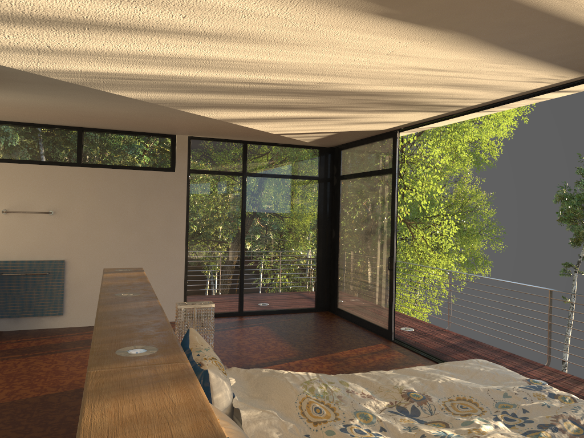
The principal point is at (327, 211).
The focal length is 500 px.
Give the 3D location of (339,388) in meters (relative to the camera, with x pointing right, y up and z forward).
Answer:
(0.06, -0.83, 2.37)

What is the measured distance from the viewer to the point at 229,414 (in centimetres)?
204

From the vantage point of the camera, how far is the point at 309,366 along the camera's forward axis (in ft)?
16.0

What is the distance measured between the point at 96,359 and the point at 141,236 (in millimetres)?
5114

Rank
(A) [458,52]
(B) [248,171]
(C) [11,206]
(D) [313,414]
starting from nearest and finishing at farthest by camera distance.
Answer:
(D) [313,414], (A) [458,52], (C) [11,206], (B) [248,171]

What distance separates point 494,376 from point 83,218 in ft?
17.4

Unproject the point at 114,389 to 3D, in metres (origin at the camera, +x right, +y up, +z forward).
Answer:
(-0.59, -0.50, 1.40)

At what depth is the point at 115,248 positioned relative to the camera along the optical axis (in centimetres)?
639

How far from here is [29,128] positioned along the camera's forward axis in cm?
609

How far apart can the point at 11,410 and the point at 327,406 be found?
277 cm

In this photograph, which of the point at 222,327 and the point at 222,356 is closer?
the point at 222,356

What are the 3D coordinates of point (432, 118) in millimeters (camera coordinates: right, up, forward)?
(1082, 950, 5174)

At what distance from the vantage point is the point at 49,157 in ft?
20.3

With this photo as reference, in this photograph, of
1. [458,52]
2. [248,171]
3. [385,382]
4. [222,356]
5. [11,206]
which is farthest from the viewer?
[248,171]

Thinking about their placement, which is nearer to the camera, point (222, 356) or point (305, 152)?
point (222, 356)

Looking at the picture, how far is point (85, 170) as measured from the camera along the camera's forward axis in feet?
20.5

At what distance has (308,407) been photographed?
212 cm

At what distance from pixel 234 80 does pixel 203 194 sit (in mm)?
4794

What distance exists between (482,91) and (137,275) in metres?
2.91

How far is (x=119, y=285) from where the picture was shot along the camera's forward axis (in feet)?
10.8

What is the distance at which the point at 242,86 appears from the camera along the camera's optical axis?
2.50 m

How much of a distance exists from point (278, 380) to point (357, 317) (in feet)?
14.8

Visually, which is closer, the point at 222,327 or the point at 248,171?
the point at 222,327
